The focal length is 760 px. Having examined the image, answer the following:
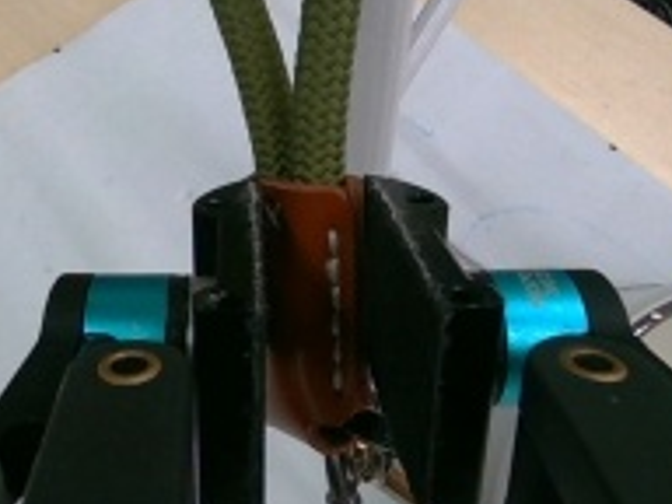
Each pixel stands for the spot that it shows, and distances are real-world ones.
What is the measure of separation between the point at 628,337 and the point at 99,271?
23.2cm

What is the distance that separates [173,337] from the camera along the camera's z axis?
8.0 cm

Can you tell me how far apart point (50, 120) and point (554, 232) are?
20.5cm

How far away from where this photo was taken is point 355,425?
10.5 centimetres

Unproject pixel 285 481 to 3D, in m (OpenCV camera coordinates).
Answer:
(-0.017, 0.075, 0.253)

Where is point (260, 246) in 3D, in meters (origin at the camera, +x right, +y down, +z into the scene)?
(-0.009, -0.001, 0.092)

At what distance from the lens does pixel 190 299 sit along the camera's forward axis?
0.269 feet

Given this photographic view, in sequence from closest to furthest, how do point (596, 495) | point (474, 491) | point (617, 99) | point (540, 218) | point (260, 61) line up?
point (596, 495) → point (474, 491) → point (260, 61) → point (540, 218) → point (617, 99)

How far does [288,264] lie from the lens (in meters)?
0.10

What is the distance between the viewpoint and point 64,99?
313 millimetres

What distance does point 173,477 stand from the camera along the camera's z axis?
56mm

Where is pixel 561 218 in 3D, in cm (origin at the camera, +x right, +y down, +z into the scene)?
(8.0, -1.2, 28.8)

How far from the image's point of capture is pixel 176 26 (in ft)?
1.08

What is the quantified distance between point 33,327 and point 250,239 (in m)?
0.21

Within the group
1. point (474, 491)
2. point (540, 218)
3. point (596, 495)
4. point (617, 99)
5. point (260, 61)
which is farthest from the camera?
point (617, 99)

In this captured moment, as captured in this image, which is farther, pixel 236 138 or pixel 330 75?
pixel 236 138

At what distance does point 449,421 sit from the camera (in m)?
0.08

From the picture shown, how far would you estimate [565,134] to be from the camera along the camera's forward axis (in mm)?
309

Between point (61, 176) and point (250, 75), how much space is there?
211mm

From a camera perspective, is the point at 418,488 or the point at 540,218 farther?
the point at 540,218

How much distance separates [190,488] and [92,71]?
296mm

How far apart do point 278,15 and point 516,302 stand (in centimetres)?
27.4

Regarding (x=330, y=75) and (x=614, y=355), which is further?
(x=330, y=75)
